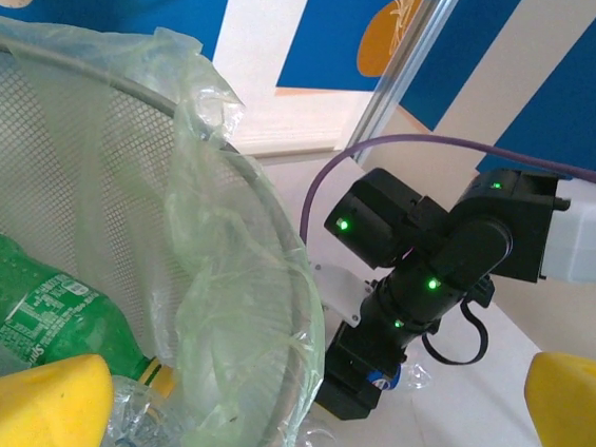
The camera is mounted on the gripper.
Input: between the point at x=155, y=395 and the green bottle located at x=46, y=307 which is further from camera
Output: the green bottle located at x=46, y=307
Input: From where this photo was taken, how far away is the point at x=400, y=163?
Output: about 34.0 in
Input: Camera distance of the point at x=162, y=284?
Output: about 10.5 in
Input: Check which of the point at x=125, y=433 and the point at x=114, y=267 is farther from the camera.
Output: the point at x=114, y=267
